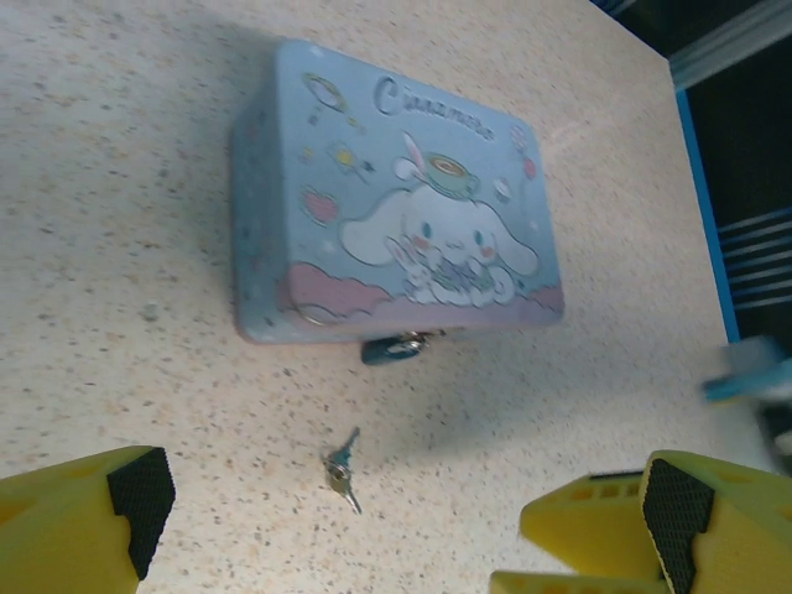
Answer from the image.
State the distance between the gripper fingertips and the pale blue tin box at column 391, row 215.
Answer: roughly 0.145 meters
